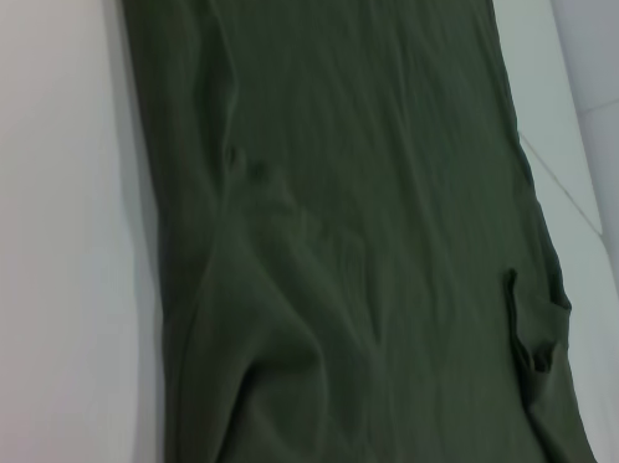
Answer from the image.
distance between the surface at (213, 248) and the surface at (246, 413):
48 millimeters
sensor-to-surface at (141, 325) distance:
210 millimeters
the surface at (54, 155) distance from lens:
201 millimeters
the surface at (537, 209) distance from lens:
621 millimeters
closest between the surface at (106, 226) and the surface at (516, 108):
the surface at (106, 226)
